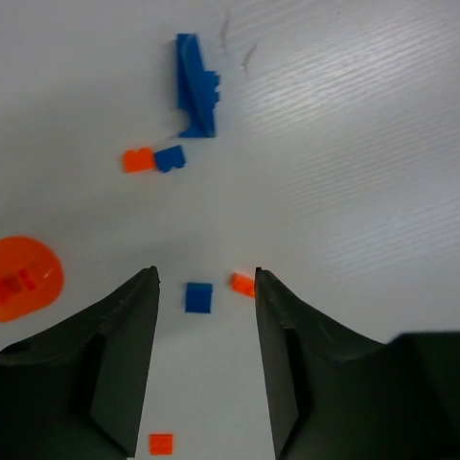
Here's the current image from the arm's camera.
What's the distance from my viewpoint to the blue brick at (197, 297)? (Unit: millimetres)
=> 224 mm
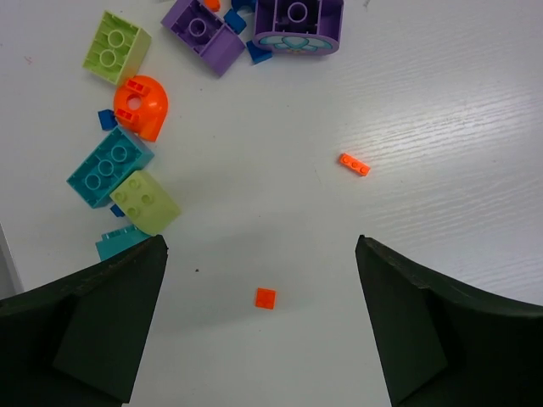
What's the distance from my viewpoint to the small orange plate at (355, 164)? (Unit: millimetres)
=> 262 mm
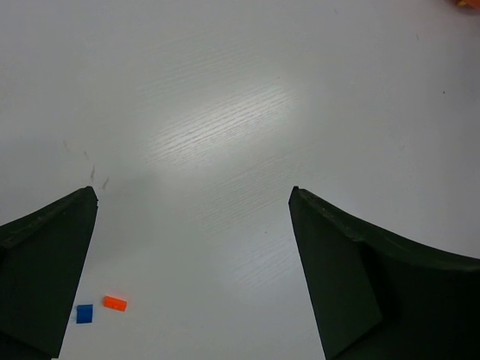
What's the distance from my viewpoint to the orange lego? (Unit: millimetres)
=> 359 mm
